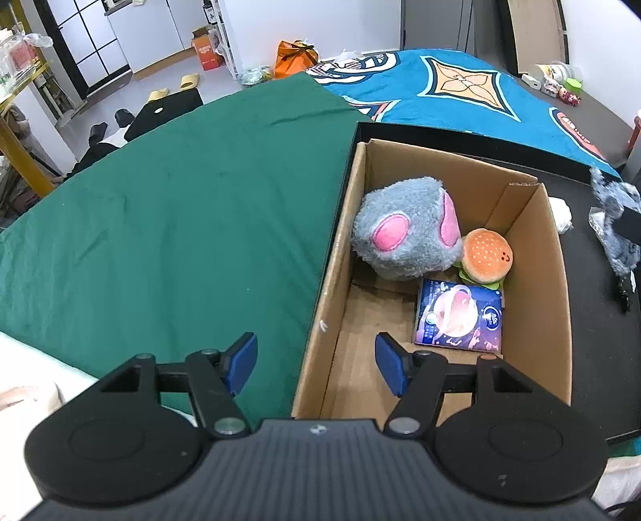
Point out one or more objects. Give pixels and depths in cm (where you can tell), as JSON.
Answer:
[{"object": "cardboard box", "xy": [557, 281], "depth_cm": 14.7}, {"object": "purple tissue pack", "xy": [459, 317], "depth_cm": 20.4}, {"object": "orange bag", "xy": [295, 56], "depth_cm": 107.4}, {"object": "green cloth", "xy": [160, 225], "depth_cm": 34.0}, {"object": "black tray", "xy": [593, 321]}, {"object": "burger plush", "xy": [487, 253], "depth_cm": 21.5}]

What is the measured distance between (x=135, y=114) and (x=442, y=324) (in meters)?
2.071

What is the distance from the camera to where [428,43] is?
3.696 feet

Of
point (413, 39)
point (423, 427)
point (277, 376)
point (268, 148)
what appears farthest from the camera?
point (413, 39)

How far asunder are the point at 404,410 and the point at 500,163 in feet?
1.203

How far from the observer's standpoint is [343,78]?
0.463m

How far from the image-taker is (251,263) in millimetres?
293

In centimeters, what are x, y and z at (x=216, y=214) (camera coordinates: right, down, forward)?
(-11.9, -6.2, 33.5)

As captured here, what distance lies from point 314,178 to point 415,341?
0.221 metres

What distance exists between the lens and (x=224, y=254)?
11.92 inches

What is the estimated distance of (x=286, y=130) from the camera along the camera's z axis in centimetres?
39.9

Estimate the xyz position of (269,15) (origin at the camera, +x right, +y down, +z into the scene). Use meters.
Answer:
(-0.216, -1.154, 0.994)

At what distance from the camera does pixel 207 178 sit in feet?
1.214

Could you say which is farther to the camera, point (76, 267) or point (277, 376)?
point (76, 267)

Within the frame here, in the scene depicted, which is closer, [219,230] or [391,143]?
[391,143]

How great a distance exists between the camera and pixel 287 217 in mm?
317

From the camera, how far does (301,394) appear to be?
0.121 meters

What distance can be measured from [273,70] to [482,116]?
1120 millimetres
